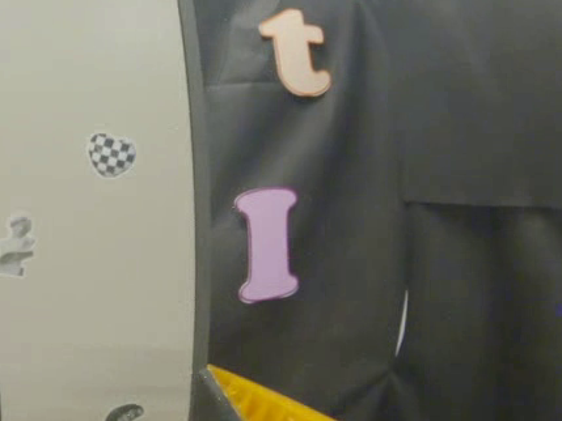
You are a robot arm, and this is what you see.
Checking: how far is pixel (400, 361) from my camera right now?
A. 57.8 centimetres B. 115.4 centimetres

B

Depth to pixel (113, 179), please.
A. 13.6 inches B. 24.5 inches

A

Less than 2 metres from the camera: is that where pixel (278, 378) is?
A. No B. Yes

B

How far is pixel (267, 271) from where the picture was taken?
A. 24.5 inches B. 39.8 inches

B

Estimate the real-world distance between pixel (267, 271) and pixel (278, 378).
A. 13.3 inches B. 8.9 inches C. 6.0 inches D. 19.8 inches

A

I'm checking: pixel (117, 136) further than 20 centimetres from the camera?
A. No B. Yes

B

